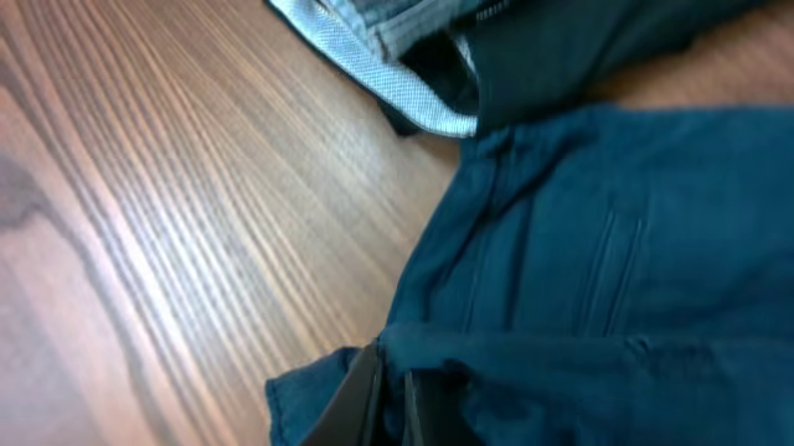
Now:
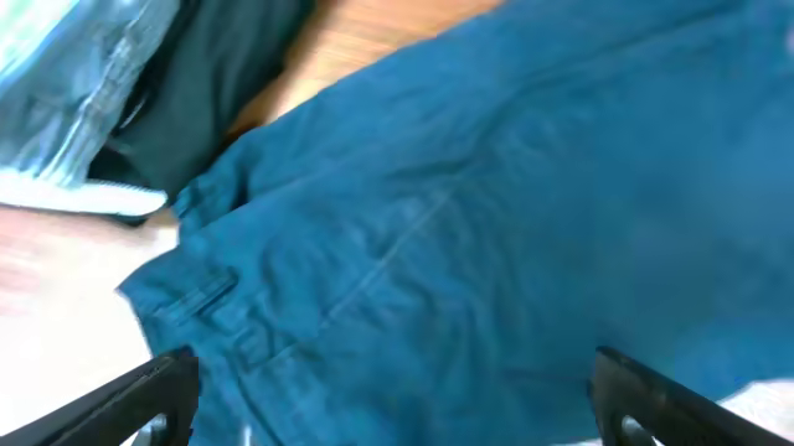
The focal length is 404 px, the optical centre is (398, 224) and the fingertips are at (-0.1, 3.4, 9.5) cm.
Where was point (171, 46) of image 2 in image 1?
out of view
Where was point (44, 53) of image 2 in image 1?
out of view
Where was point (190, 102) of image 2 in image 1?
[572, 33]
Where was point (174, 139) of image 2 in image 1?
[527, 67]
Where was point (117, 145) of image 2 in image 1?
[460, 38]
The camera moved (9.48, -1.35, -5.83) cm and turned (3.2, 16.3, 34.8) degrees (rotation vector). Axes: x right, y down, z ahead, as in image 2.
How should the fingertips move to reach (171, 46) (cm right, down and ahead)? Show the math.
Same point in image 1: out of view, so can't triangulate
Depth ≈ 24.5 cm
Right of the camera ≈ -14.0 cm
Down from the camera ≈ -10.9 cm
Offset = (right, down, depth) - fingertips = (-14.0, -10.9, 24.5) - (-0.1, 3.4, 9.5) = (-13.9, -14.3, 15.0) cm
Between the fingers? no
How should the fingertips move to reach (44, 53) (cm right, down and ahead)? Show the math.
Same point in image 1: out of view, so can't triangulate
Depth ≈ 19.3 cm
Right of the camera ≈ -17.2 cm
Down from the camera ≈ -8.3 cm
Offset = (right, down, depth) - fingertips = (-17.2, -8.3, 19.3) - (-0.1, 3.4, 9.5) = (-17.1, -11.7, 9.8) cm
Between the fingers? no
